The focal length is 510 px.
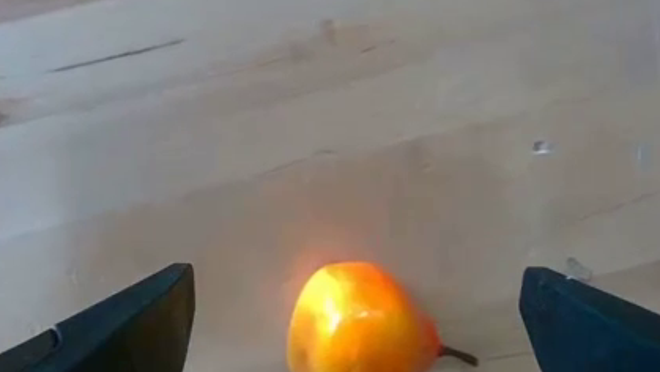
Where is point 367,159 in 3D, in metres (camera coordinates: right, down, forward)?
(0.008, -0.006, 0.116)

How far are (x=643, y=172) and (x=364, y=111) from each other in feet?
0.226

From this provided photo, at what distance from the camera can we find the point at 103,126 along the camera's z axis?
109 mm

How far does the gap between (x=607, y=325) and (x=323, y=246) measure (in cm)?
6.0

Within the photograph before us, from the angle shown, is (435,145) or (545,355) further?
(435,145)

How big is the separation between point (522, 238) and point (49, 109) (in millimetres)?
111

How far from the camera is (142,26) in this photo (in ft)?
0.348

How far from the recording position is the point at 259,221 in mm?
116

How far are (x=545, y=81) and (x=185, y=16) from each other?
0.264 feet

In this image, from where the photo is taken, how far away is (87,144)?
0.357 ft

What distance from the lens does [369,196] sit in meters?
0.117

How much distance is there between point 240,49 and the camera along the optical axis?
0.109m

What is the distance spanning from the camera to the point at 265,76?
0.111 m

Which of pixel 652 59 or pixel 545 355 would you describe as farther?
pixel 652 59

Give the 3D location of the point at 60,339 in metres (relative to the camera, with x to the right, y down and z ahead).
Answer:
(-0.038, 0.021, 0.069)

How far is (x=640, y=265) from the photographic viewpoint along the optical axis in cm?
12.8

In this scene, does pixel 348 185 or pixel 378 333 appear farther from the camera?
pixel 348 185

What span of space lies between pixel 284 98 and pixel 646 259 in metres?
0.097

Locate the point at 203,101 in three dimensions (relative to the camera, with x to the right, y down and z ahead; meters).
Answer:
(-0.027, -0.018, 0.110)

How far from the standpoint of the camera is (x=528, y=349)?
0.129 metres

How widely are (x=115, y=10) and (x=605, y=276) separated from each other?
0.129 metres
